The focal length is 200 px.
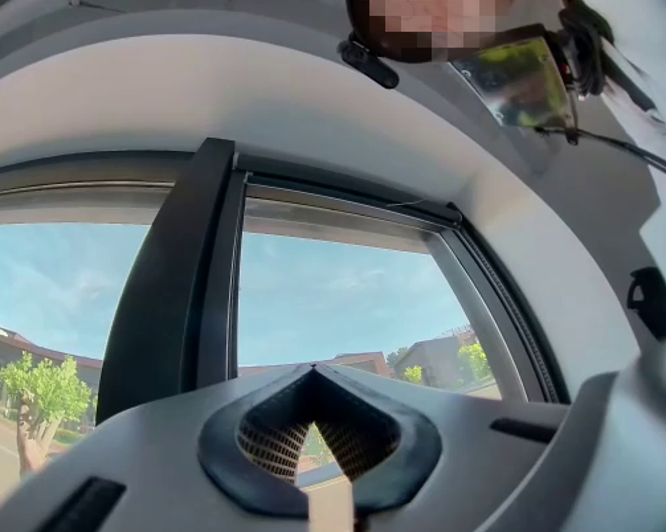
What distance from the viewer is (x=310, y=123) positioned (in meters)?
0.447

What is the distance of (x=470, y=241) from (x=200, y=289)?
2.783ft

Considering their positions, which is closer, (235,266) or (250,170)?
(235,266)

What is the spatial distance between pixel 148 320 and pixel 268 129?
49.3cm

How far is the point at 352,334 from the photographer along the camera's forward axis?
0.486 meters

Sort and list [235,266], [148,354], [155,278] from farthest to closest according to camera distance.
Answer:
[235,266], [155,278], [148,354]

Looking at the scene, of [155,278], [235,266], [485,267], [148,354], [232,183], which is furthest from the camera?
[485,267]

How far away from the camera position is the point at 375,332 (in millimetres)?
517

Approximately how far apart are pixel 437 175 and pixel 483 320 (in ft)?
1.772

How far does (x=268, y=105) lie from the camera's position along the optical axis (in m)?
0.383

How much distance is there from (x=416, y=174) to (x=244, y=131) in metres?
0.551

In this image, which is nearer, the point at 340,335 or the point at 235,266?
the point at 235,266

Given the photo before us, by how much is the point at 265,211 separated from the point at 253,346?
1.107 feet

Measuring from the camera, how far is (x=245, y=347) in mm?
372

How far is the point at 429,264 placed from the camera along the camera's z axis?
76.9 cm

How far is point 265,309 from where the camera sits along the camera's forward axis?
41.8cm

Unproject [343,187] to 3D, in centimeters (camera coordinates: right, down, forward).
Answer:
(2.9, -20.1, 49.6)

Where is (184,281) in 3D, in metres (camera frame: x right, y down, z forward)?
(-0.155, 0.015, 0.177)

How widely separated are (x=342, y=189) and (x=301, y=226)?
0.499 ft

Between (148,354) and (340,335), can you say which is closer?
(148,354)

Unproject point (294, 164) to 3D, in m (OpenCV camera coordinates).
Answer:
(-0.088, -0.246, 0.448)

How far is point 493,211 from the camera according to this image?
25.90 inches

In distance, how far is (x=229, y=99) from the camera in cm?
34.6
